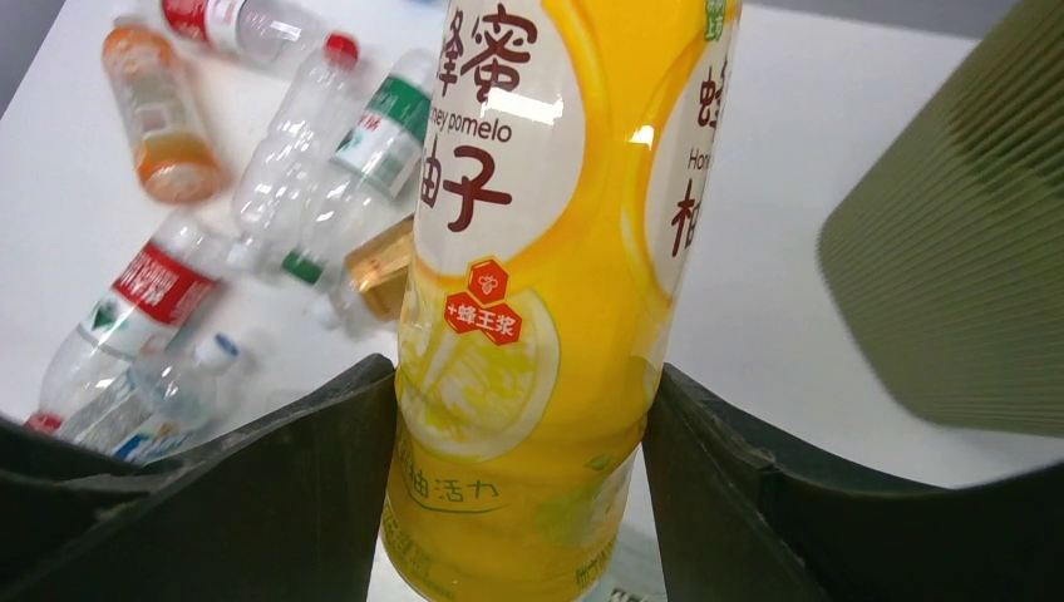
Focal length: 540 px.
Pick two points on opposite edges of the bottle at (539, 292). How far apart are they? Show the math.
Physical span ≈ 5.1 cm
Endpoints: (409, 272), (671, 313)
Span in the image = √((671 − 409)² + (313 − 272)²) = 265 px
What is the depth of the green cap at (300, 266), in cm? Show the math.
Physical span ≈ 3.3 cm
Endpoints: (285, 257), (319, 278)
Span in the image = √((319 − 285)² + (278 − 257)²) = 40 px
Depth = focal length × physical span / span in the image = 540 × 3.3 / 40 = 44.5 cm
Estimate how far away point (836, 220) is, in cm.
42.0
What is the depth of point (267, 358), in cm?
47.9
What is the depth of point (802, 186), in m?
0.465
